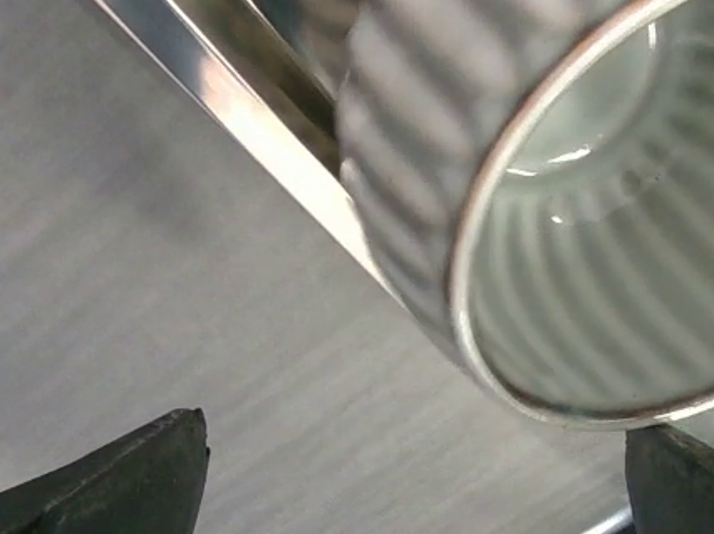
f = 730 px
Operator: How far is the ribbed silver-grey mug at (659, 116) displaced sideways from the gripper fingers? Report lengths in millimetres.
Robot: right by 56 millimetres
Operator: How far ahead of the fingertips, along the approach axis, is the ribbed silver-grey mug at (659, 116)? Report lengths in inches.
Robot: around 2.5 inches
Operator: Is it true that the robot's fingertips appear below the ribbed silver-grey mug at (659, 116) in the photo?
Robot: yes
